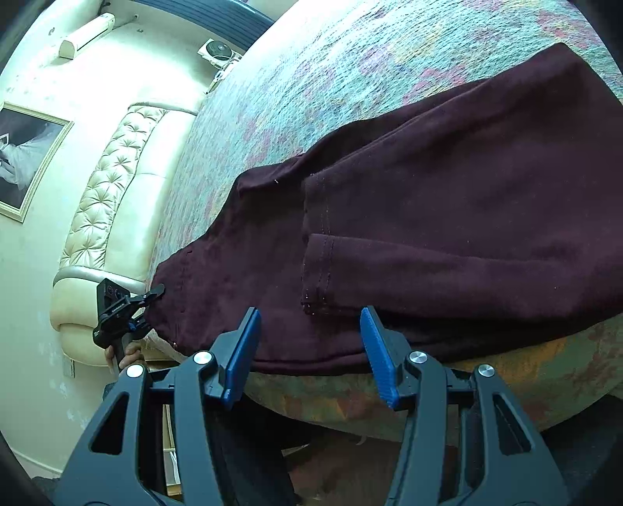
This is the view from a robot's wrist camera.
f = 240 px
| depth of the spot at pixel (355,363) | 141 mm |
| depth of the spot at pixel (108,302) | 310 mm |
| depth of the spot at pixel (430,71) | 154 mm |
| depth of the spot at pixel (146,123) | 1162 mm |
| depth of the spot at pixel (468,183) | 112 mm |
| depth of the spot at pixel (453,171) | 121 mm |
